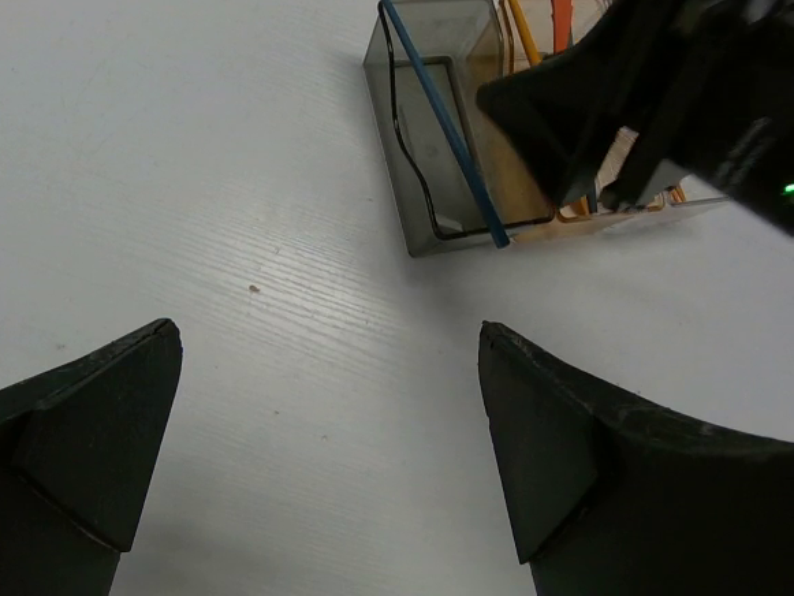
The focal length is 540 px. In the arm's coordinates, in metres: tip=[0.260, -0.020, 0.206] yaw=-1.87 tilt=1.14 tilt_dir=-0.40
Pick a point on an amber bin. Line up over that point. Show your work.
Amber bin: at (541, 22)
Going straight down, the gripper lands at: (270, 375)
Offset right in the picture: about 0.182 m
Offset up in the picture: about 0.251 m
Picture right, in the arm's axes = (cos(yaw), sin(yaw)) = (cos(-1.87), sin(-1.87)) = (-0.295, -0.956)
Picture up, in the arm's axes = (-sin(yaw), cos(yaw)) = (0.956, -0.295)
Move = offset right * picture right + offset up * picture up = 0.182 * (-0.295, -0.956) + 0.251 * (0.956, -0.295) = (0.186, -0.248) m
Goal = tip + move = (0.260, -0.020) + (0.186, -0.248) = (0.446, -0.268) m
Distance to move = sqrt(0.186^2 + (-0.248)^2) = 0.310 m
Lined up before moving (within 0.02 m)? 0.310 >= 0.02, so no
